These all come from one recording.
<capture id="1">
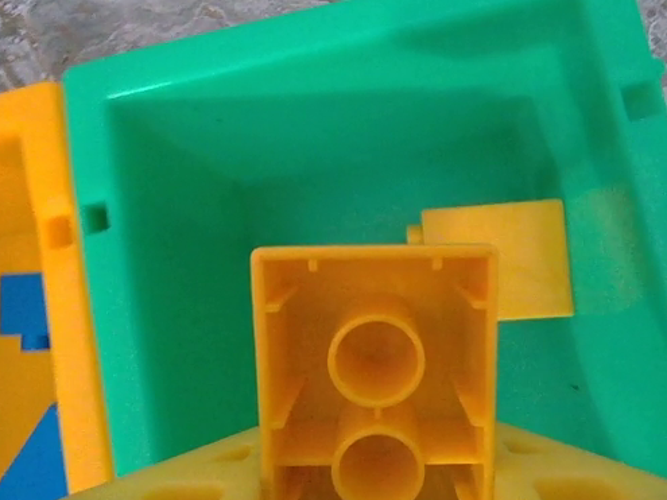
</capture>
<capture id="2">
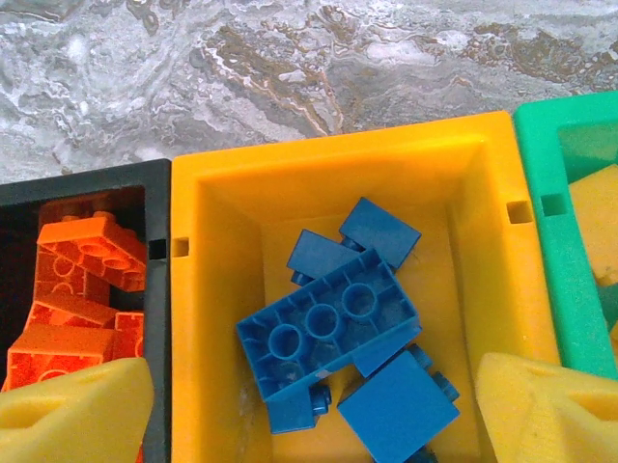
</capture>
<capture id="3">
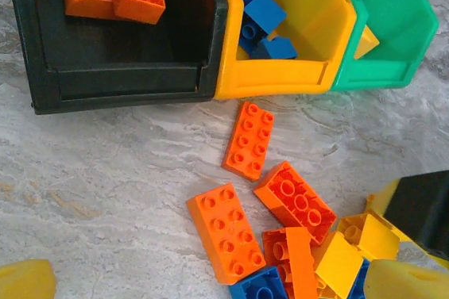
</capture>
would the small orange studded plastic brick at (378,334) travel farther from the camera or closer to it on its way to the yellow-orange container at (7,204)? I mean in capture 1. farther
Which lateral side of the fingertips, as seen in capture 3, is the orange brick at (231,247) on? right
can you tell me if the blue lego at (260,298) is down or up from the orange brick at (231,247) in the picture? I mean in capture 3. down
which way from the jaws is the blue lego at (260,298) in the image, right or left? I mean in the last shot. right
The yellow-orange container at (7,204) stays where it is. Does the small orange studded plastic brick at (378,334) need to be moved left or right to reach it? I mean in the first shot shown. left
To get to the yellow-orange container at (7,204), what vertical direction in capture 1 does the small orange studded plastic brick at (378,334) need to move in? up
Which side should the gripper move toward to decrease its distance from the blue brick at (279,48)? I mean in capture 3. right
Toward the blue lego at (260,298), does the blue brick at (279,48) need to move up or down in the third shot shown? down
